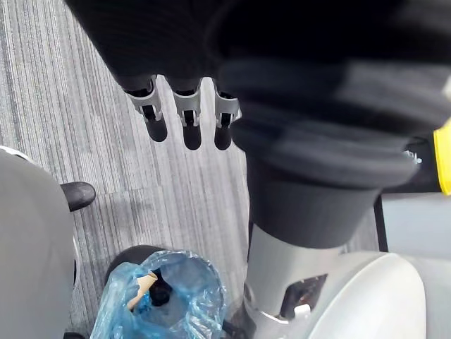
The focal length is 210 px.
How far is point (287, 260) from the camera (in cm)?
6.4
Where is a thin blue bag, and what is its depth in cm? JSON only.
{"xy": [193, 314], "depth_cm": 46.6}
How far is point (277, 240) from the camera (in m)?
0.062
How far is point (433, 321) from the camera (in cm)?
65.0
